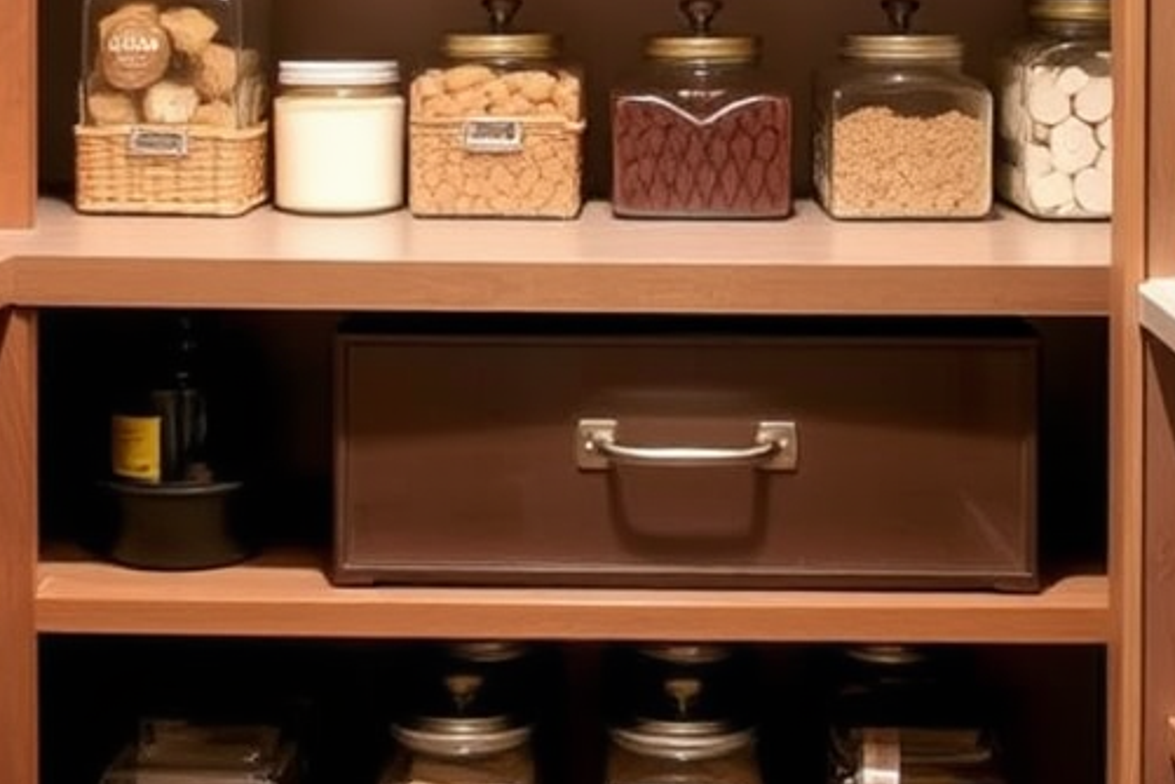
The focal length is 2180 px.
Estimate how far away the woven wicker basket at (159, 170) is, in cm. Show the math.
Opposite edges: (73, 170), (268, 170)
Physical span ≈ 16.4 cm
Span in the image = 268 − 73 = 195 px
Distance = focal length × physical span / span in the image = 2180 × 16.4 / 195 = 183.3 cm
